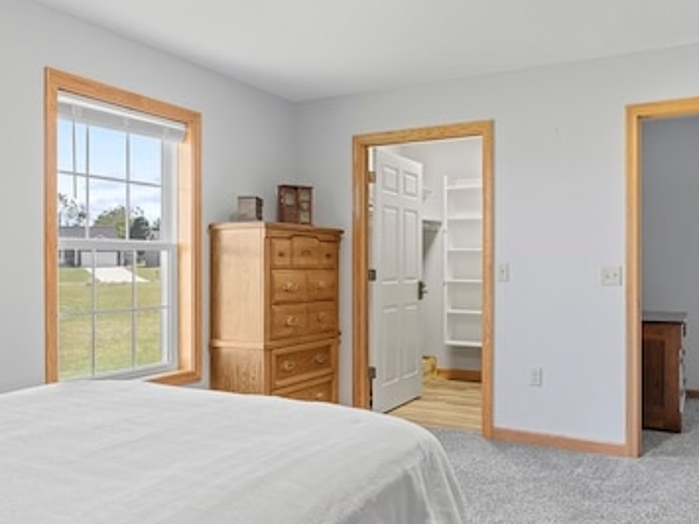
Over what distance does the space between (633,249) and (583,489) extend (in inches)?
58.6

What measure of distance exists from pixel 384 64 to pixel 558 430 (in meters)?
2.63

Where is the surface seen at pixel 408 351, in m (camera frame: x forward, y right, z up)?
(5.35, 0.52, -0.79)

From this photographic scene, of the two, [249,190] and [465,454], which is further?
[249,190]

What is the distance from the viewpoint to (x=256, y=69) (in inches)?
162

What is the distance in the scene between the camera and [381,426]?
5.40 feet

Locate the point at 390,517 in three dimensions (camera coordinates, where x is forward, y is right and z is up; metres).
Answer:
(1.38, 0.09, -0.58)

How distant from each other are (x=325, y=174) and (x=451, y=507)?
11.4 feet

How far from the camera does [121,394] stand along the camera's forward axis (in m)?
1.99

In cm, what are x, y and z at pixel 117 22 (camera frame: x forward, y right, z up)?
(328, -123, 126)

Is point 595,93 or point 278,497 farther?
point 595,93

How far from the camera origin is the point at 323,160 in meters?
4.82

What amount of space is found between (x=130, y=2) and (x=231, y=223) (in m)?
1.45

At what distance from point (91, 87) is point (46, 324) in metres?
1.27

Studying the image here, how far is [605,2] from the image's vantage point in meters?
3.07

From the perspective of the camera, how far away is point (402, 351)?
17.2ft

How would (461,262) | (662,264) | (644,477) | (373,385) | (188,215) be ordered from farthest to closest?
1. (461,262)
2. (662,264)
3. (373,385)
4. (188,215)
5. (644,477)

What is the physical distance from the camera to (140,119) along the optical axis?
365 centimetres

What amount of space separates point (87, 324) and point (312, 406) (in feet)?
6.74

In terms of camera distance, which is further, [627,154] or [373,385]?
[373,385]

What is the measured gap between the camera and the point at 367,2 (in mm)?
3053

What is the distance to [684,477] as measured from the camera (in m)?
3.34

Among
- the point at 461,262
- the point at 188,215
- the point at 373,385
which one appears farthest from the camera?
the point at 461,262
